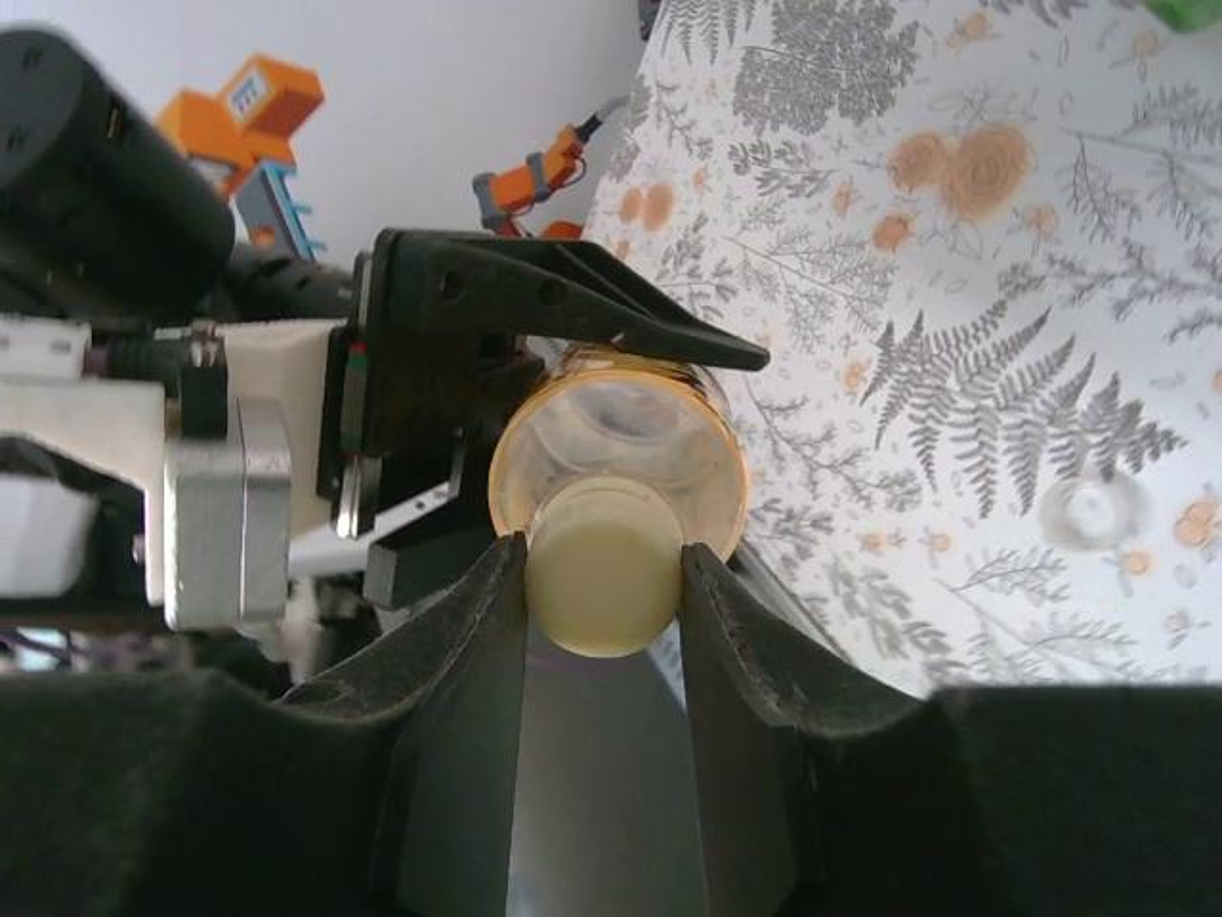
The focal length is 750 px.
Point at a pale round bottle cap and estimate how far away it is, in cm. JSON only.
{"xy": [604, 577], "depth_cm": 13.7}
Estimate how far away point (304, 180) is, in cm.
63.9
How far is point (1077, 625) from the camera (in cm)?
32.5
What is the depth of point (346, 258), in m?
0.690
